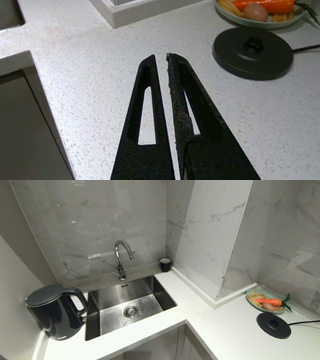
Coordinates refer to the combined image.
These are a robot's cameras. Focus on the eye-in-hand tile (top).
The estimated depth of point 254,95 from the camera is 42.4 cm.
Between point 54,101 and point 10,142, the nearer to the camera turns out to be point 54,101.
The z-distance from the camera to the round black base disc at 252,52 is 47.4 cm.
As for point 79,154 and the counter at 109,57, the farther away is the counter at 109,57.
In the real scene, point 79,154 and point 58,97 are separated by 11.5 cm, point to point.
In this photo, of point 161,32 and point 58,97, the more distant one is point 161,32.
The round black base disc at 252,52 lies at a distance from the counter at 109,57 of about 25.6 cm.
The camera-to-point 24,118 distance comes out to 62.2 cm.
